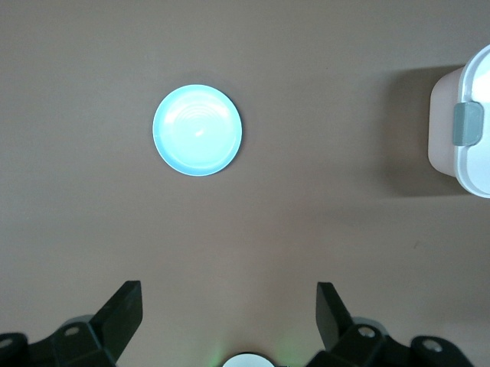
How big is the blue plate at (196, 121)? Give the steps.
Physical size ~ 18.2 cm
Edges: (197, 85), (197, 175)
Size in pixels = 175 - 85 = 90 px
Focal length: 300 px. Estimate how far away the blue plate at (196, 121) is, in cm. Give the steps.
Depth = focal length * physical size / size in pixels = 300 * 18.2 / 90 = 60.7 cm
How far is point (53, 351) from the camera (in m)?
0.096
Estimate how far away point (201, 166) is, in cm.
62.9
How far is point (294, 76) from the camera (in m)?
0.591
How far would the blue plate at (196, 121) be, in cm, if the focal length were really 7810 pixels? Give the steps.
Depth = focal length * physical size / size in pixels = 7810 * 18.2 / 90 = 1579.4 cm
